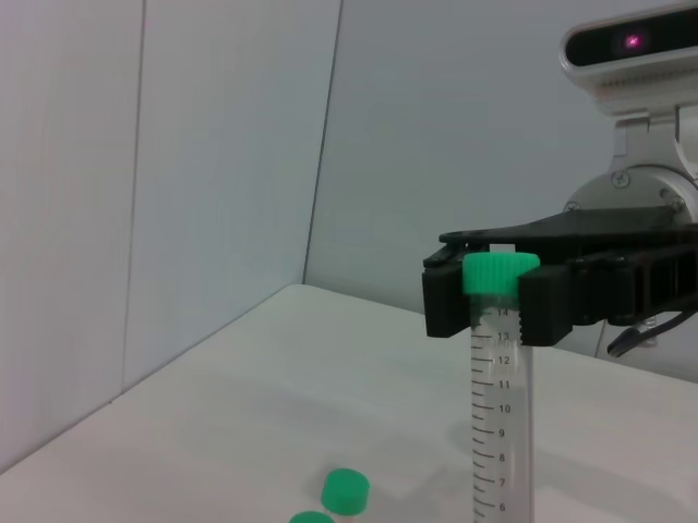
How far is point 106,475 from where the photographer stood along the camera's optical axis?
0.451 meters

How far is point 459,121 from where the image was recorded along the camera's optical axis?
30.01 inches

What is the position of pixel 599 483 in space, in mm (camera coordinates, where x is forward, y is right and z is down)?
(538, 206, 176)

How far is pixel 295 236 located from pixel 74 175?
0.403 m

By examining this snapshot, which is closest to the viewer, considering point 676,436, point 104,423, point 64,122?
point 64,122

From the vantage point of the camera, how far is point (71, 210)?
43.6 centimetres

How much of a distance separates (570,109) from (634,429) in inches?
13.28

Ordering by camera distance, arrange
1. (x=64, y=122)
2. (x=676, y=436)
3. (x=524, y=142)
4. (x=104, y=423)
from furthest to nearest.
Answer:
1. (x=524, y=142)
2. (x=676, y=436)
3. (x=104, y=423)
4. (x=64, y=122)

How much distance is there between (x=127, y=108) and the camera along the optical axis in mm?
461

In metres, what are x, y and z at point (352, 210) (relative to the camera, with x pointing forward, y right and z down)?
(0.834, 0.014, -0.068)

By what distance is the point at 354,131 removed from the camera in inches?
31.71

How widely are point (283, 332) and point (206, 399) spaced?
0.555ft

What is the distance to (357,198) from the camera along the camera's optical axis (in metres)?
0.827

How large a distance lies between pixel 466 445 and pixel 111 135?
37.1 cm

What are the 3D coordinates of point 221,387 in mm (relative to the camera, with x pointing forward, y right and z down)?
(587, -106, 109)

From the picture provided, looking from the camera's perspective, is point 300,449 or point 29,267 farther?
point 300,449

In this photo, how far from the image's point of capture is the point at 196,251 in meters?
0.601

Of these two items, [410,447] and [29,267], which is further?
[410,447]

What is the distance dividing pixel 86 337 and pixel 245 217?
233mm

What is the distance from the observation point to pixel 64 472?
1.463 feet

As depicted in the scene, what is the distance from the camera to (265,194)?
0.708m

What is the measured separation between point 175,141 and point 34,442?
0.242 metres
